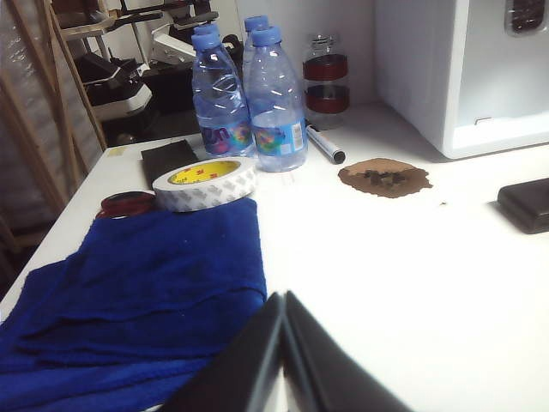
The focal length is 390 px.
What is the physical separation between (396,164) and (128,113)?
2078 mm

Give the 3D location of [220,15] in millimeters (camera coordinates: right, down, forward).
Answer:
(-574, -1781, 3625)

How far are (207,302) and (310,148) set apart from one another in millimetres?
312

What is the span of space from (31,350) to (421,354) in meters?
0.27

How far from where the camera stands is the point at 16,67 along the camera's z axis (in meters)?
1.43

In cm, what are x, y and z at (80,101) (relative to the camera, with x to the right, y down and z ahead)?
(-95.5, -50.0, 185.4)

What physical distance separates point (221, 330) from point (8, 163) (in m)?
1.58

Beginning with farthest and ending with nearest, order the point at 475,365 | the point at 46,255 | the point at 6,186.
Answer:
the point at 6,186 → the point at 46,255 → the point at 475,365

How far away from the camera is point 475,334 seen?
0.861ft

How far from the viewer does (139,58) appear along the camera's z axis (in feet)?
10.81

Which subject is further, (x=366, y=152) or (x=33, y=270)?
(x=366, y=152)

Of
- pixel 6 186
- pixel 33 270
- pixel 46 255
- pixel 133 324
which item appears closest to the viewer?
pixel 133 324

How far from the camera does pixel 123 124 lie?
2270mm

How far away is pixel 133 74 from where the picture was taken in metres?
2.61

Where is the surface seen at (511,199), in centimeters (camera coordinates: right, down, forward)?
(20.4, -0.7, 34.7)

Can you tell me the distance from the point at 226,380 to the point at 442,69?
1.415 ft

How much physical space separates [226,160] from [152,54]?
344.0 centimetres

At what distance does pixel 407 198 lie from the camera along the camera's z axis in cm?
40.4

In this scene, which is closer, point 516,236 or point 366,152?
point 516,236

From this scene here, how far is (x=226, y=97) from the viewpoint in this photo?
48.6 centimetres

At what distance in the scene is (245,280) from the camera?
0.995 feet

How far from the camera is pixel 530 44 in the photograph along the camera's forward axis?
0.42 m
